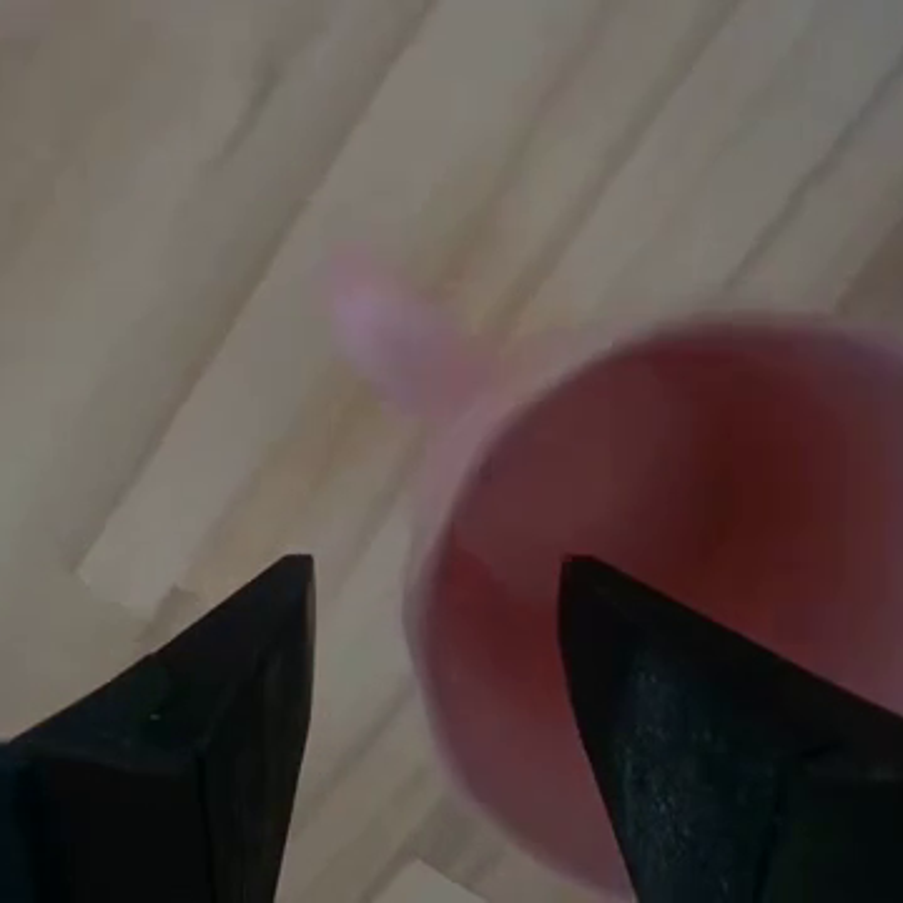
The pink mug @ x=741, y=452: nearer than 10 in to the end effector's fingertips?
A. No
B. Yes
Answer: B
